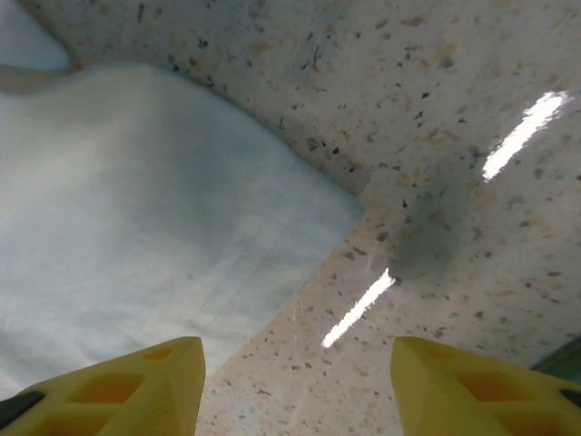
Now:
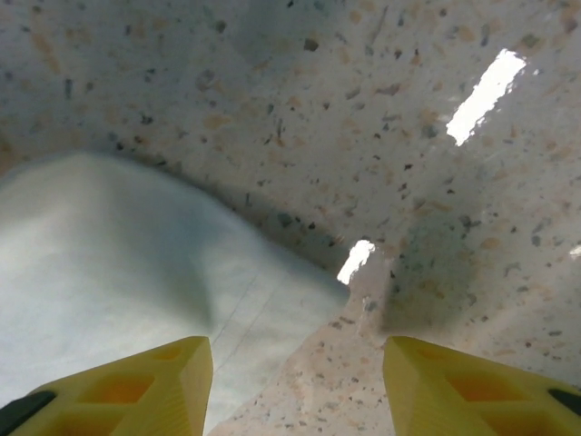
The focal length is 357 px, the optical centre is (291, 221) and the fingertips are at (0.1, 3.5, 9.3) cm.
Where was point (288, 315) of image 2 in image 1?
[307, 238]
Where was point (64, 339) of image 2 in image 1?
[98, 260]
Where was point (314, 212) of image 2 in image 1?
[339, 136]
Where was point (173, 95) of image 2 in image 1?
[228, 21]
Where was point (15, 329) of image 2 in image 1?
[56, 247]
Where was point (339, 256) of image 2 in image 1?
[358, 182]
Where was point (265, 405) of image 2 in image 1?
[274, 343]
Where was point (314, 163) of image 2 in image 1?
[343, 89]
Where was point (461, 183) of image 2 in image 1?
[471, 112]
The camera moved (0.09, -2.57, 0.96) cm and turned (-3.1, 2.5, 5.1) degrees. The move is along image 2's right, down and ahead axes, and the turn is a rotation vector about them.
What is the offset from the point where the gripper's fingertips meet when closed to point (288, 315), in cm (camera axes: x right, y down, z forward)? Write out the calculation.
Same point in image 1: (307, 238)
Lens distortion: small
Corrected for the turn = (307, 238) rotated by (3.1, -2.5, -5.1) degrees = (292, 218)
Disparity in y = 218 − 315 = -97 px
Pixels from centre = 218 − 221 = -3 px
Depth = (focal length × move down − pixels from centre × move ahead) ÷ disparity = (357 × (-2.57) − (-3) × 0.96) ÷ (-97) = (-917.49 − (-2.88)) ÷ (-97) = -914.61 ÷ (-97) = 9.4 cm
Right of the camera = (x − centre x) × depth ÷ focal length = (288 − 291) × 9.4 ÷ 357 = -0.1 cm
Down from the camera = (y − centre y) × depth ÷ focal length = (315 − 221) × 9.4 ÷ 357 = 2.5 cm
From the fingertips = (right, down, depth) − fingertips = (-0.1, 2.5, 9.4) − (0.1, 3.5, 9.3) = (-0.2, -1.0, 0.1) cm
Is that point where the fingertips would close? maybe
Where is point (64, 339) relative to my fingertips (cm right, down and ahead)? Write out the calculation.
Same point in image 1: (98, 260)
Lens distortion: small
Corrected for the turn = (98, 260) rotated by (3.1, -2.5, -5.1) degrees = (82, 259)
Disparity in y = 259 − 339 = -80 px
Pixels from centre = 259 − 221 = 38 px
Depth = (focal length × move down − pixels from centre × move ahead) ÷ disparity = (357 × (-2.57) − 38 × 0.96) ÷ (-80) = (-917.49 − 36.48) ÷ (-80) = -953.97 ÷ (-80) = 11.9 cm
Right of the camera = (x − centre x) × depth ÷ focal length = (64 − 291) × 11.9 ÷ 357 = -7.6 cm
Down from the camera = (y − centre y) × depth ÷ focal length = (339 − 221) × 11.9 ÷ 357 = 3.9 cm
From the fingertips = (right, down, depth) − fingertips = (-7.6, 3.9, 11.9) − (0.1, 3.5, 9.3) = (-7.7, 0.4, 2.6) cm
Is that point where the fingertips would close? no
